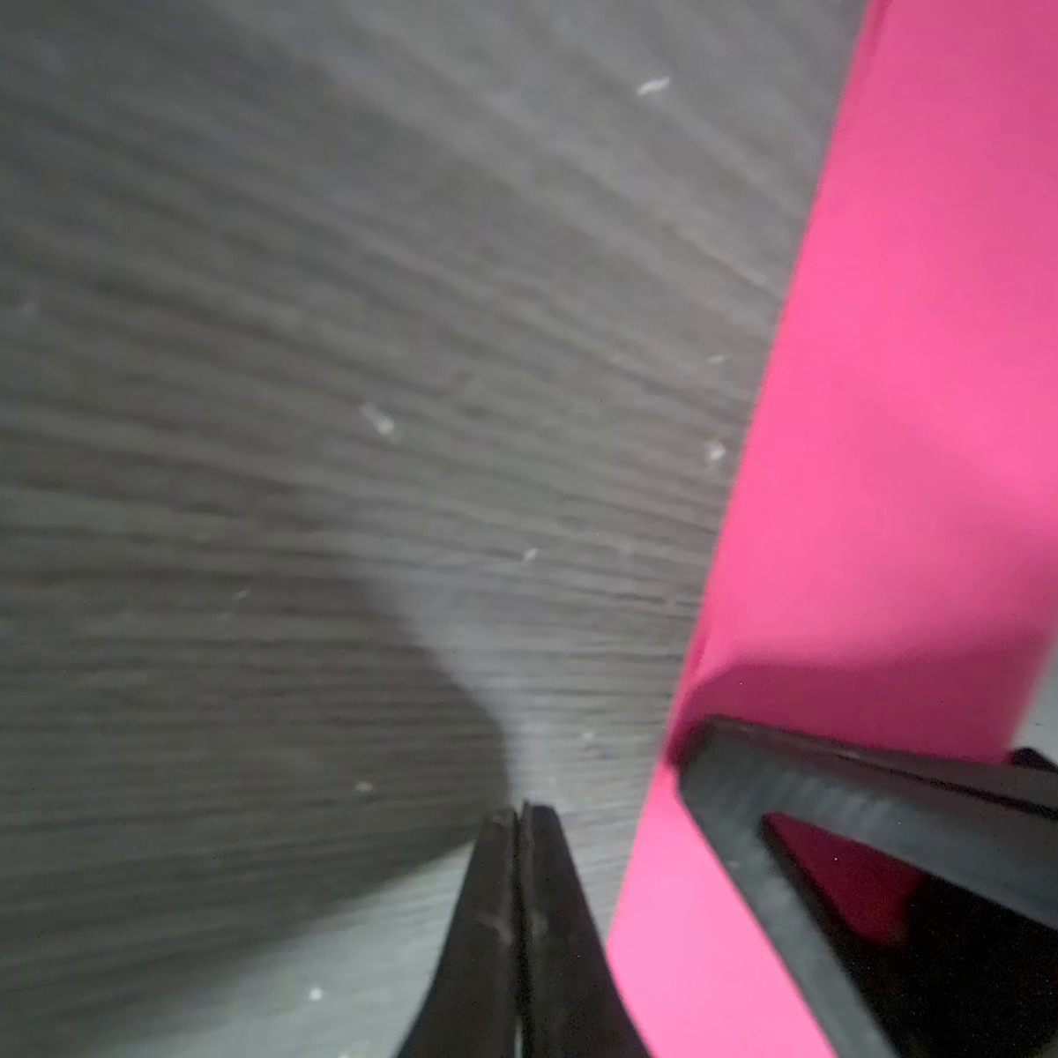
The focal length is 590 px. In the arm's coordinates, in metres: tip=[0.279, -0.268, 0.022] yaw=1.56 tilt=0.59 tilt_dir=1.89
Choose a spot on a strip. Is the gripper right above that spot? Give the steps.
Strip: pixel (976, 367)
Going straight down, the gripper lands at: (489, 821)
Offset right in the image ≈ 0.092 m
Offset up in the image ≈ 0.068 m
Image right, in the arm's axes = (cos(yaw), sin(yaw)) = (cos(1.56), sin(1.56)) = (0.011, 1.000)
Image up, in the arm's axes = (-sin(yaw), cos(yaw)) = (-1.000, 0.011)
Move = offset right × image right + offset up × image up = 0.092 × (0.011, 1.000) + 0.068 × (-1.000, 0.011) = (-0.067, 0.093) m
Target = tip + move = (0.279, -0.268) + (-0.067, 0.093) = (0.212, -0.175) m
Distance to move = √((-0.067)² + 0.093²) = 0.115 m
Lined up (within 0.02 m)? 0.115 ≥ 0.02, so no
